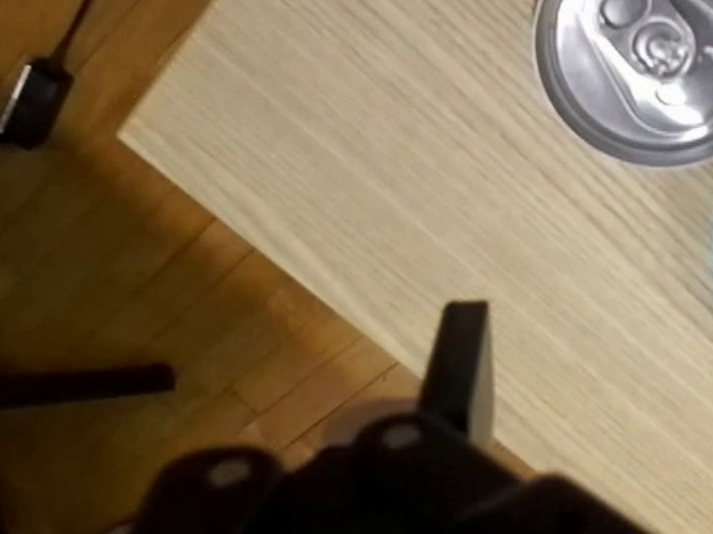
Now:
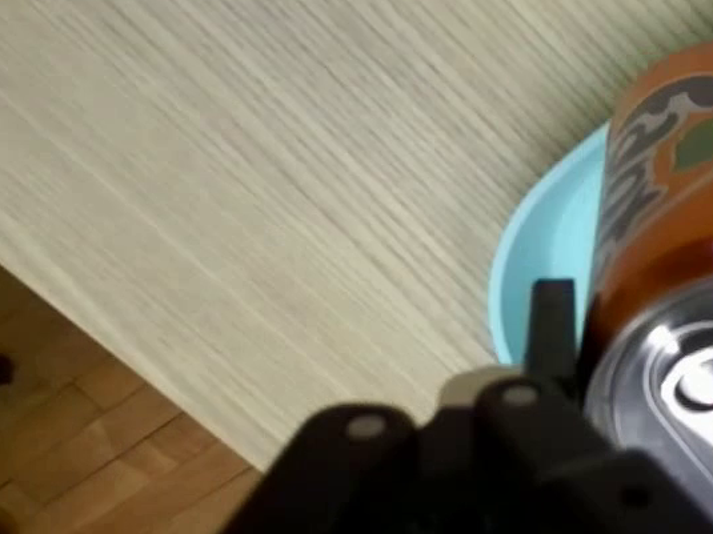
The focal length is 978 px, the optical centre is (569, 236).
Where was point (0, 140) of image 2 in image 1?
[247, 124]
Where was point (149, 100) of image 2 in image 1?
[381, 77]
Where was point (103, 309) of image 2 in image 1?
[338, 277]
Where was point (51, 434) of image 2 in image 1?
[210, 436]
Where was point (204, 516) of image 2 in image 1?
hidden
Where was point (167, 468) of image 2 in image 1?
hidden
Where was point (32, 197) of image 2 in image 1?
[275, 175]
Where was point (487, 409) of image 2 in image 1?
on the gripper
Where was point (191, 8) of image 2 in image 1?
out of view
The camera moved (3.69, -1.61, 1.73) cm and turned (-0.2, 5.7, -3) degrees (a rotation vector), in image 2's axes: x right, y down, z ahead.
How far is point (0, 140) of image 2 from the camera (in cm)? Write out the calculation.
Same point in image 1: (247, 124)
Lens distortion: small
With the camera's turn undone = (247, 124) rotated by (0.2, -5.7, 3) degrees = (142, 96)
Parallax in x = 142 - 0 = 142 px
Pixels from centre = 142 - 569 = -427 px
Depth = (focal length · move right - pixels from centre · move ahead) / parallax = (978 · 3.69 - (-427) · 1.73) / 142 = (3608.82 - (-738.71)) / 142 = 4347.53 / 142 = 30.6 cm
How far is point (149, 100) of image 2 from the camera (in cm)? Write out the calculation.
Same point in image 1: (381, 77)
Lens distortion: small
With the camera's turn undone = (381, 77) rotated by (0.2, -5.7, 3) degrees = (287, 57)
Parallax in x = 287 - 149 = 138 px
Pixels from centre = 287 - 569 = -282 px
Depth = (focal length · move right - pixels from centre · move ahead) / parallax = (978 · 3.69 - (-282) · 1.73) / 138 = (3608.82 - (-487.86)) / 138 = 4096.68 / 138 = 29.7 cm
